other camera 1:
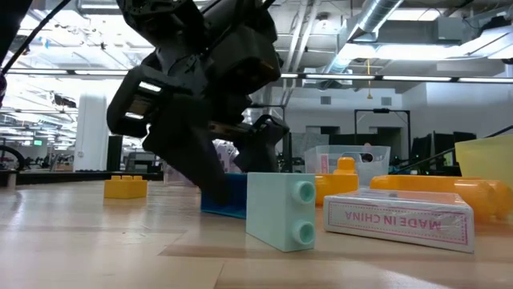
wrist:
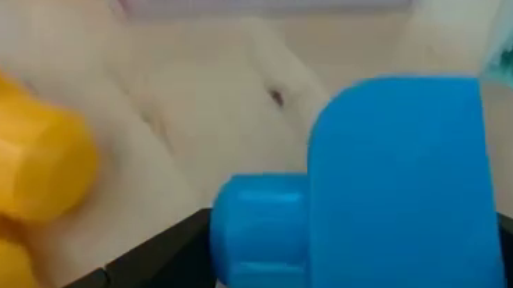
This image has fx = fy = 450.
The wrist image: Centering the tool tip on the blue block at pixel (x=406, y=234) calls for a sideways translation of 0.8 centimetres to the right.
